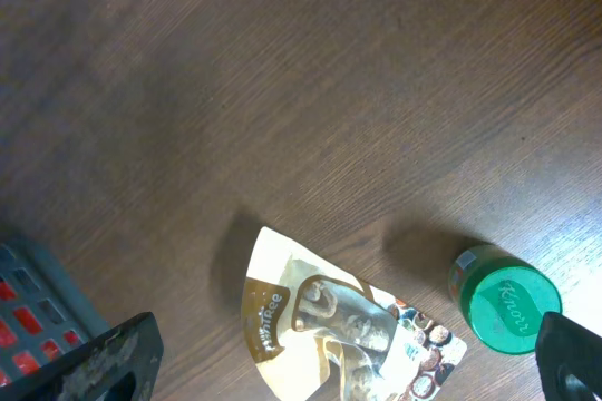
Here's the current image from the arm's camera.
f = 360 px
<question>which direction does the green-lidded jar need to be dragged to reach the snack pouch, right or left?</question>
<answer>left</answer>
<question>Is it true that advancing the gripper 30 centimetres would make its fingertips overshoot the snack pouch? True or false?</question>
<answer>true</answer>
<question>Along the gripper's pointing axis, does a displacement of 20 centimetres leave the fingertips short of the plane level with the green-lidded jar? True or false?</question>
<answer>false</answer>
